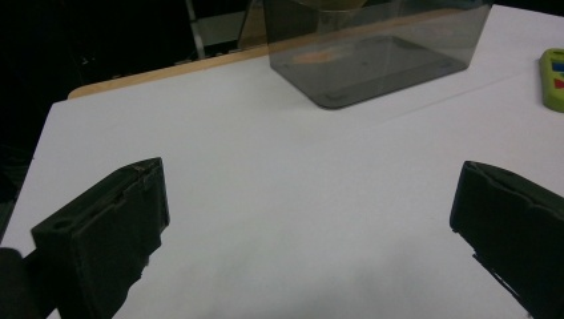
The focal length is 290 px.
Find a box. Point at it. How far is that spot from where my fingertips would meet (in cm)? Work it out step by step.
Where the fingertips would meet: at (306, 178), depth ~ 11.4 cm
Box: at (357, 49), depth ~ 27.8 cm
Ahead = object depth - fingertip depth = 27.8 - 11.4 = 16.4 cm
Right of the fingertips ~ 6.3 cm
Down from the fingertips ~ -11.4 cm
Total distance = sqrt(ahead**2 + right**2 + down**2) = sqrt(16.4**2 + 6.3**2 + (-11.4)**2) = 20.9 cm
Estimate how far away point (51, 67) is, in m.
1.122
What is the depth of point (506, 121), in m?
0.278
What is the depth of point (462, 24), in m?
0.320
